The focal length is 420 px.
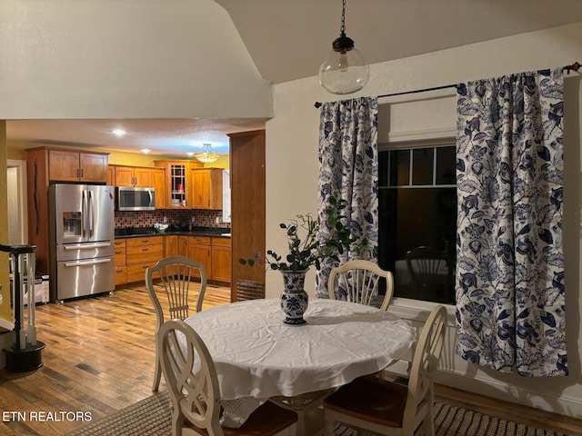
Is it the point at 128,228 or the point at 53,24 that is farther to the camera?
the point at 128,228

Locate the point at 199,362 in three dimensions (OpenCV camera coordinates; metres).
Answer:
(-0.38, 0.61, 1.76)

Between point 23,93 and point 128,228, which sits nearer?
point 23,93

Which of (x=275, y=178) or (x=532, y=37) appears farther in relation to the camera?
(x=275, y=178)

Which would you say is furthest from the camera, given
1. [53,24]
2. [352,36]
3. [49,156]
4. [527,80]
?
[49,156]

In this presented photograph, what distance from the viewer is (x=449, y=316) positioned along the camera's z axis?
315 centimetres

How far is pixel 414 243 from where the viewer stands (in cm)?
351

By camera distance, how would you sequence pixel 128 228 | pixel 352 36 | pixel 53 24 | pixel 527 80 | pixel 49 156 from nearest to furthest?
1. pixel 527 80
2. pixel 352 36
3. pixel 53 24
4. pixel 49 156
5. pixel 128 228

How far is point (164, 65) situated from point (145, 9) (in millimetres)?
495

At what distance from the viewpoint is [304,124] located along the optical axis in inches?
150

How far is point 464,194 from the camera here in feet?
9.45

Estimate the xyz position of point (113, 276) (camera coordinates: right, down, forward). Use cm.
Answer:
(-270, 89, 638)

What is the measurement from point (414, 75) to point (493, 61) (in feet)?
1.82

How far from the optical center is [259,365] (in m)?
1.71

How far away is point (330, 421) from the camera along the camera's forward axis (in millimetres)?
1991

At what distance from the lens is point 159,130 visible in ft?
15.8

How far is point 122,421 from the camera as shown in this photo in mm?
2656

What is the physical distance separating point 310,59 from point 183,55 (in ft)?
4.05

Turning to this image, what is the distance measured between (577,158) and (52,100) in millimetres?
4253

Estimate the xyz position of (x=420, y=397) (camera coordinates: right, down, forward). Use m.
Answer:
(0.56, 0.78, 1.82)

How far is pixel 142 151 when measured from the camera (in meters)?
7.08

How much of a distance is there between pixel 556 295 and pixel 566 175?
0.76 meters

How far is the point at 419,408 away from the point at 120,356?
2830 mm
